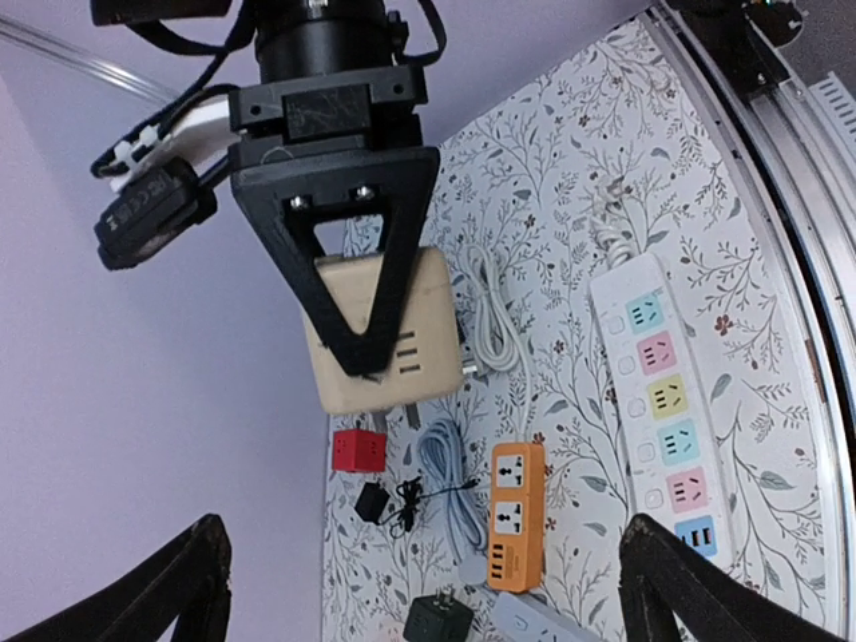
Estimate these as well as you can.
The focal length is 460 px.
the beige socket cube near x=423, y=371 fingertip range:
0.090 metres
